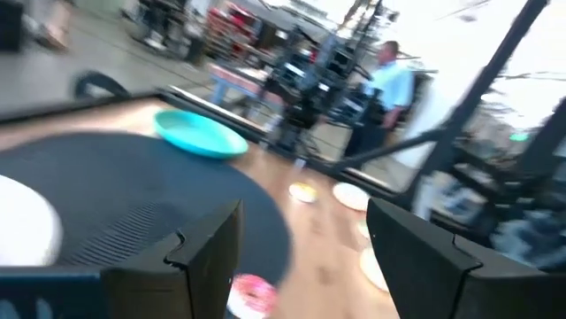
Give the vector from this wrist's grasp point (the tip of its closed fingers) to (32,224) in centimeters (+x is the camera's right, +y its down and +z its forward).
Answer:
(-22.7, 3.4, 13.4)

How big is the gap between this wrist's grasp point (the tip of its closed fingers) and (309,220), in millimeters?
412

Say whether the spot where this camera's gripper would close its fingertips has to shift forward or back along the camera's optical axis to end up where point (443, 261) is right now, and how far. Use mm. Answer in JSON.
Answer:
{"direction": "back", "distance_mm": 46}

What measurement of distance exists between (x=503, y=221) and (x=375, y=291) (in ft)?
2.000

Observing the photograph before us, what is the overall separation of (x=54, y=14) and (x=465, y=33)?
4301mm

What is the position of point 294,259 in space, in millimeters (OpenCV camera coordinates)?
(12, 133, 393)

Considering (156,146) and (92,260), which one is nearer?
(92,260)

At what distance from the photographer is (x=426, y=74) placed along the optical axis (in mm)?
3424

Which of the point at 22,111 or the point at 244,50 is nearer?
the point at 22,111

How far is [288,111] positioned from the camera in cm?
71.4

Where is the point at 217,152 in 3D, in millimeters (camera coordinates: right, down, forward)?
(-129, -18, 549)

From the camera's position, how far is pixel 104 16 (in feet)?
13.310

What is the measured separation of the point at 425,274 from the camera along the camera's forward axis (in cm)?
7.0

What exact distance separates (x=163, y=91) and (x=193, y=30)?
388.3cm

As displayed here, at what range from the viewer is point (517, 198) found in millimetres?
753

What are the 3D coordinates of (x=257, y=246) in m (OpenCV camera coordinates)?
(-0.037, 0.113, 0.383)

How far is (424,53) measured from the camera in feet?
11.064

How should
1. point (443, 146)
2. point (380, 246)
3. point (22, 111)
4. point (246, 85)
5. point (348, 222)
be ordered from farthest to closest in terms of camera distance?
point (246, 85) → point (443, 146) → point (348, 222) → point (22, 111) → point (380, 246)

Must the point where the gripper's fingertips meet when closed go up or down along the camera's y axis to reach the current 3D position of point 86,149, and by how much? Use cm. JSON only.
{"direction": "up", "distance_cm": 3.8}

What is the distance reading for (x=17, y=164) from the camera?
0.330 m

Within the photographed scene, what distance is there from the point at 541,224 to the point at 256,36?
396.6cm

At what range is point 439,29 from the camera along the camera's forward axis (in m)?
3.270

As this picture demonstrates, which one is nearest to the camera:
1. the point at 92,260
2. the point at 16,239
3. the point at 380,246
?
the point at 380,246

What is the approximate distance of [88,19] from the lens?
4.040m

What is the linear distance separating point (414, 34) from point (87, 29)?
13.792ft

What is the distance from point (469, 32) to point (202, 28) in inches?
134.78

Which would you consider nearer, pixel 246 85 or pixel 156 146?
pixel 156 146
